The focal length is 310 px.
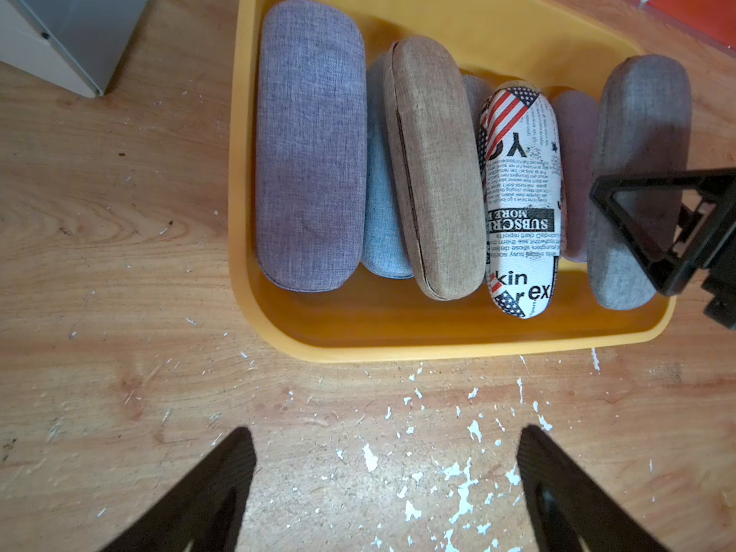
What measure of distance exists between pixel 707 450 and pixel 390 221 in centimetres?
49.4

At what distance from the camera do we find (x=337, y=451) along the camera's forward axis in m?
0.237

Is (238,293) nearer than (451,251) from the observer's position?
Yes

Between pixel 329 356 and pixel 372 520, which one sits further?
pixel 372 520

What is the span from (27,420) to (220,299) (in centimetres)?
11.5

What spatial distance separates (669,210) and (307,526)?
33.0 centimetres

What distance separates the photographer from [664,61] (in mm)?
199

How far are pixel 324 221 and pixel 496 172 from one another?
0.129 metres

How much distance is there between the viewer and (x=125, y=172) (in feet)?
0.673

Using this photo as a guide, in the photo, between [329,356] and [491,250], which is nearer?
[329,356]

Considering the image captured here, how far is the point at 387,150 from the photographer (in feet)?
0.689

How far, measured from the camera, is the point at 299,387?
23.1cm

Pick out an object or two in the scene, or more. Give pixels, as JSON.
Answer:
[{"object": "yellow tray", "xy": [414, 344]}]

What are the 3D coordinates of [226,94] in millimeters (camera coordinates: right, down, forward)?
(-101, -123, 225)

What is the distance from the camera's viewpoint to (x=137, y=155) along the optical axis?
0.207m

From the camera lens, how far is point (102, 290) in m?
0.199

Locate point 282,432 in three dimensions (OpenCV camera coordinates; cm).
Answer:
(-6.0, 10.4, 22.6)

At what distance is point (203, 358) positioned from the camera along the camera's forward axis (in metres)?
0.214
